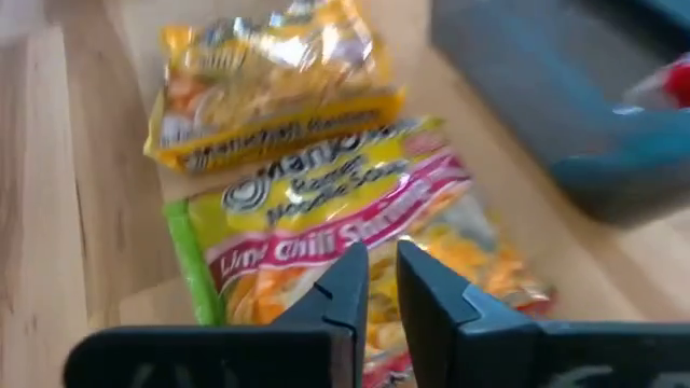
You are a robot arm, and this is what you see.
Where along the depth axis is the surface at (495, 190), counting from the camera? In centimetres, please. Format: JSON
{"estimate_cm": 18.2}

I want to know how far the surface at (495, 190) is from the surface at (194, 184). In centimetres, please. Format: JSON
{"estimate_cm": 16.0}

Hey, which is nearer the camera, the surface at (194, 184) or the surface at (537, 274)? Format: JSON
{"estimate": "surface at (537, 274)"}

For this image, determine the depth of the surface at (82, 206). In centimetres, please. Format: JSON
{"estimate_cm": 18.6}

